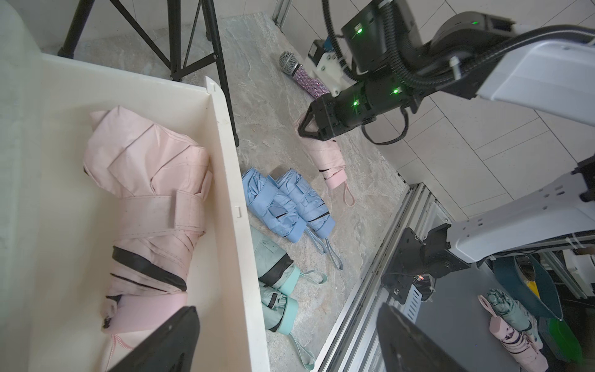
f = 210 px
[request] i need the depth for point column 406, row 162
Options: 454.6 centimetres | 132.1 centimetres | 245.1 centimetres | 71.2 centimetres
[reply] 71.2 centimetres
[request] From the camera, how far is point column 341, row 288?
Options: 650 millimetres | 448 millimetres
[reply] 448 millimetres
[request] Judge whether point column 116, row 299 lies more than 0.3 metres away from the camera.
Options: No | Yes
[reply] No
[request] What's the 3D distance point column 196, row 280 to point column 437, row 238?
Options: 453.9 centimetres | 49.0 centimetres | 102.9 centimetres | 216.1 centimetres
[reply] 49.0 centimetres
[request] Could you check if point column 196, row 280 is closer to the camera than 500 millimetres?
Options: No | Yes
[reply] Yes
